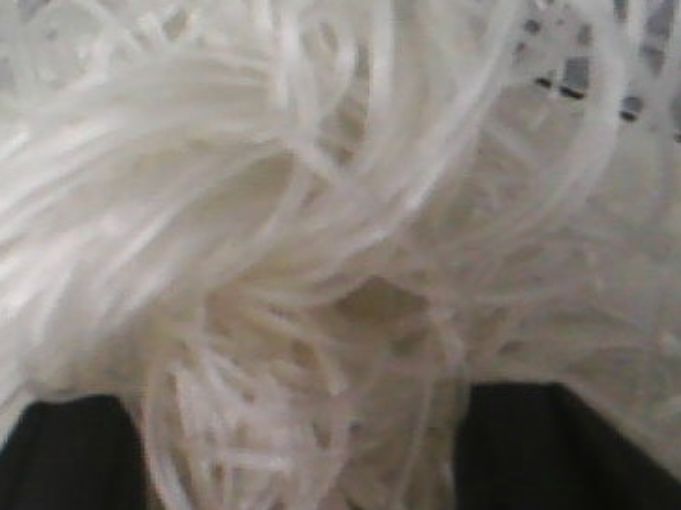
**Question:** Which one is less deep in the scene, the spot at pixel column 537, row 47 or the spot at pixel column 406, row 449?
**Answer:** spot at pixel column 406, row 449

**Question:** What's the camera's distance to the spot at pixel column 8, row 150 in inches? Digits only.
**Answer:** 4.9

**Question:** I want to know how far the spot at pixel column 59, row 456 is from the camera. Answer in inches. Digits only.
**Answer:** 3.8

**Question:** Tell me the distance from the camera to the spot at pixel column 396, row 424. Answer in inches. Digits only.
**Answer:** 4.5

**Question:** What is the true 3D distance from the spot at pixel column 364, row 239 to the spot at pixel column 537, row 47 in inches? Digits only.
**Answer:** 3.3

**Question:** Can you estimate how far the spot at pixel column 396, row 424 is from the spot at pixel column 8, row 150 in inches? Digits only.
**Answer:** 2.5

